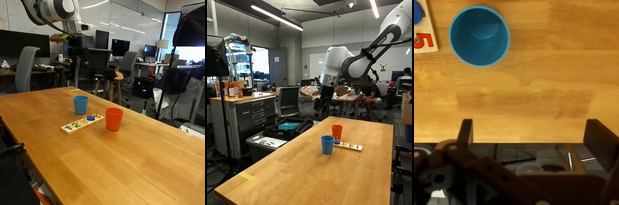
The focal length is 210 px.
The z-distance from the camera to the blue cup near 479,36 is thirty-four centimetres.
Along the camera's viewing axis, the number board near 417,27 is thirty-one centimetres out.
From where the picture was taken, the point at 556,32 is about thirty-five centimetres away.
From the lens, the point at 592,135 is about sixteen centimetres away.
